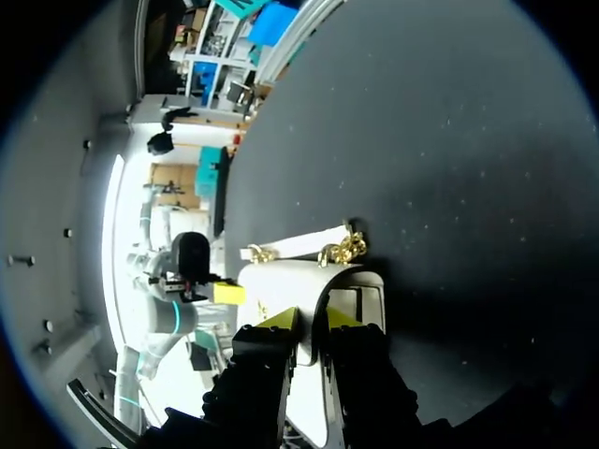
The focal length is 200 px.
Question: Pick the nearer of the point at <277, 198> and the point at <166, 112>.
Answer: the point at <277, 198>

Question: Distance of the point at <419, 377> from the lens (m)?
Answer: approx. 0.084 m

Question: At what distance from the camera does the point at <182, 91> appear (m)?
Answer: approx. 2.386 m

Question: From the point at <398, 263>, how far is the point at <421, 112> (m)?
Answer: approx. 0.097 m

Question: Quick one: depth of the point at <398, 263> (m)?
Answer: approx. 0.111 m

